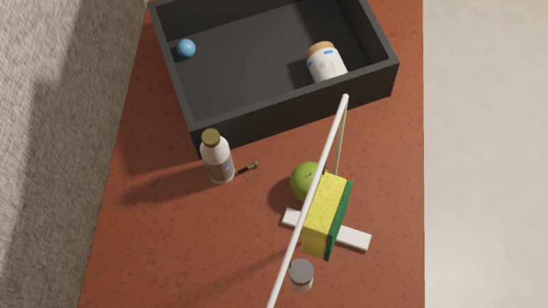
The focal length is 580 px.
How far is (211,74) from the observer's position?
1201mm

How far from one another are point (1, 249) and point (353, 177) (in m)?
0.796

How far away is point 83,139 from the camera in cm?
169.7

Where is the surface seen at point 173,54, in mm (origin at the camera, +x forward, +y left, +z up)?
(1224, 211, 208)

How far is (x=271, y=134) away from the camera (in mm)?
1131

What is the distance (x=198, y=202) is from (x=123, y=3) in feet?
3.620

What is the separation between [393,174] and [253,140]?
0.901 feet

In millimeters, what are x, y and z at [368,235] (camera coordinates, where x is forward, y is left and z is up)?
(1036, -168, -145)

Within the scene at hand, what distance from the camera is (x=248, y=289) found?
1.016 m

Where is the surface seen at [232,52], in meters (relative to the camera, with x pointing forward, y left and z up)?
(1.221, 0.086, 0.213)

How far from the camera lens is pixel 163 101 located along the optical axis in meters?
1.181

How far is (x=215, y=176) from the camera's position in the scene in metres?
1.068

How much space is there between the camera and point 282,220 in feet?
3.461

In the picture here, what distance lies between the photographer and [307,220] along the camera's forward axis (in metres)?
0.624

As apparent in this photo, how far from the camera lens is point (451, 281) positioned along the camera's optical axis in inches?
71.05

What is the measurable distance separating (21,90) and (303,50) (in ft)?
2.134

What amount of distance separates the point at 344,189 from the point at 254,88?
58.4 centimetres
